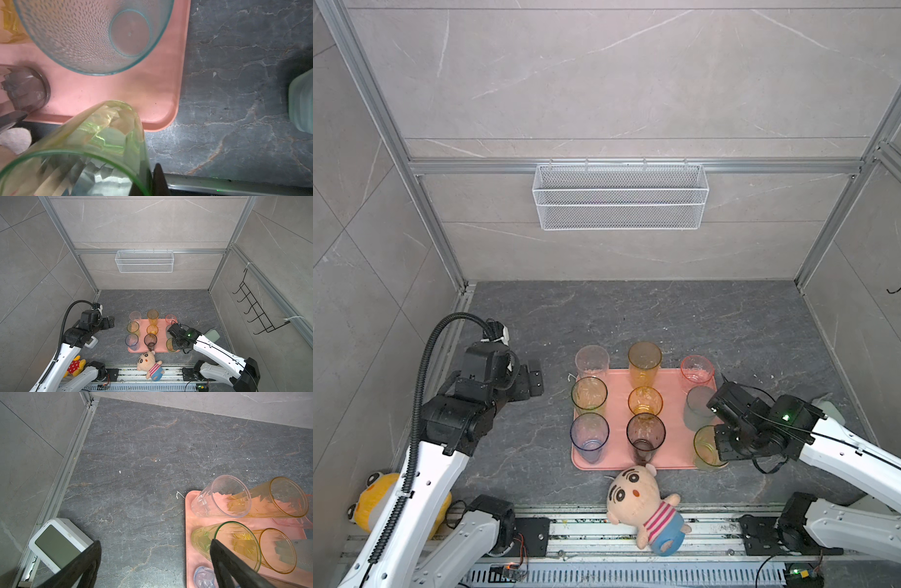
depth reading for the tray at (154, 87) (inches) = 7
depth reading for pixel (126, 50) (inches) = 7
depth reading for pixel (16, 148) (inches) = 6
